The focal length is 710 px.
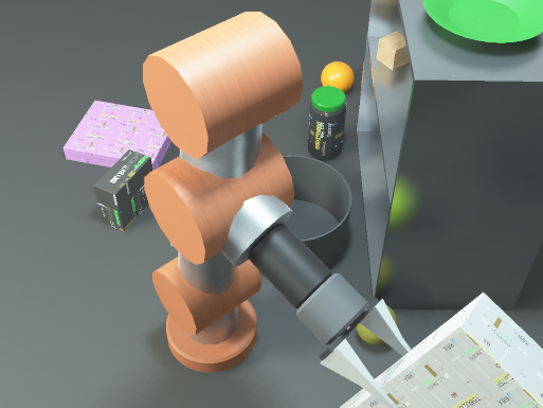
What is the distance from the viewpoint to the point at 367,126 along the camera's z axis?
4.811 ft

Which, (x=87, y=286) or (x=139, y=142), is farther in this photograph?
(x=139, y=142)

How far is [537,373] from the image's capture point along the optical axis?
0.62m

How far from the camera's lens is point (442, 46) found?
0.88 meters

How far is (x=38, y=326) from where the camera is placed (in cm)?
117.0

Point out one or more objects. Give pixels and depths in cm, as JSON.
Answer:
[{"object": "box", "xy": [124, 190], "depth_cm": 125.3}, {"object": "plate", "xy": [487, 7], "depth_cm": 93.4}]

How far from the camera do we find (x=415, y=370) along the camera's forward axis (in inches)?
26.07

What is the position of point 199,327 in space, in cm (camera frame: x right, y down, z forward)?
(-10.1, 17.4, 101.0)

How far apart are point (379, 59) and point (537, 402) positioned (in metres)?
0.78

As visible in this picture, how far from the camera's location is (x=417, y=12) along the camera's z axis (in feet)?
3.06

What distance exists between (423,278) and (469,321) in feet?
1.68

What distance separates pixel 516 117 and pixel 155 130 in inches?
30.89

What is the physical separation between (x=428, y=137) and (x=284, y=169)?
24.9 cm

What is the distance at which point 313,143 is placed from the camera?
4.611ft

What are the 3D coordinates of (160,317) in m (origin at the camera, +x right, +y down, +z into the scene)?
(-0.183, 0.187, 1.182)

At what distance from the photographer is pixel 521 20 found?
2.993 ft
